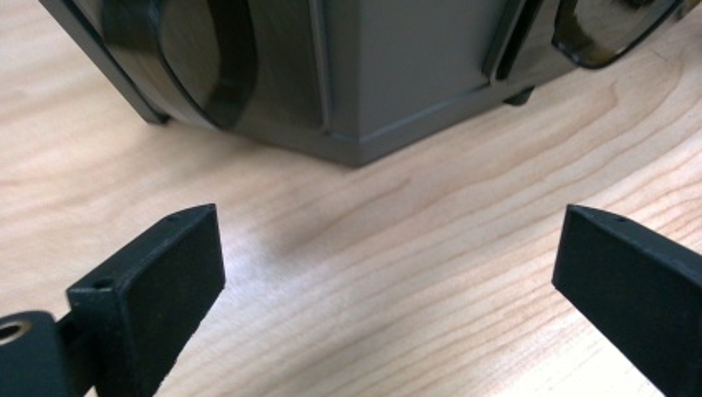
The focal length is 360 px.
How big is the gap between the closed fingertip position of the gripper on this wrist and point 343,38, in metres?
0.060

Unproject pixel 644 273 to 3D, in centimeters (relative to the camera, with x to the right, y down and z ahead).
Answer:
(5.4, 1.4, 6.6)

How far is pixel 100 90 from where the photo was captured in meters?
0.223

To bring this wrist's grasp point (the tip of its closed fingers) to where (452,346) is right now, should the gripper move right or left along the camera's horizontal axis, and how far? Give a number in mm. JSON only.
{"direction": "right", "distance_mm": 33}

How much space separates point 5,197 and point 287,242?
0.154 metres

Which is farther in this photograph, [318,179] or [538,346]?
[318,179]

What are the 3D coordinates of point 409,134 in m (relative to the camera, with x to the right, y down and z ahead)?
(0.029, -0.032, 0.179)

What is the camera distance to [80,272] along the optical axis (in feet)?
0.552

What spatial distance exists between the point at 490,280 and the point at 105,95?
246 millimetres

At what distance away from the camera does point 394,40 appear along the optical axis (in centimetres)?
12.2

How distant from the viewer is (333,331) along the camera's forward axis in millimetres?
153

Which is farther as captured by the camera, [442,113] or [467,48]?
[442,113]

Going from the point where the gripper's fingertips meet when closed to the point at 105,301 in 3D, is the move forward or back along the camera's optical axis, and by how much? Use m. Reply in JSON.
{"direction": "back", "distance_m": 0.058}

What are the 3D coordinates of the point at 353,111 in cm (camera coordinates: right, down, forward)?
(0.1, -3.5, 14.4)

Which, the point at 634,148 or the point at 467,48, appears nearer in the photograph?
the point at 467,48

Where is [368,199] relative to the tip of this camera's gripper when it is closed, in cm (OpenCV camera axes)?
(-0.1, -0.7, 6.9)

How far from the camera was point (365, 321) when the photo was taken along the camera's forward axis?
154 mm

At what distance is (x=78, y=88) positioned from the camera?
0.225m

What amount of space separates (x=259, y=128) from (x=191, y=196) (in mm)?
51

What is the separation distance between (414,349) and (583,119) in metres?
0.159

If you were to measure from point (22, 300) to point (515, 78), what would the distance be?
256 millimetres

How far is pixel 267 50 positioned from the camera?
0.419 feet

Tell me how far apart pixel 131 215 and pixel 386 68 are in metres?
0.146

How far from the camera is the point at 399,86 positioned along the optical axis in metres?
0.144

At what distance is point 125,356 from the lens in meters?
0.058
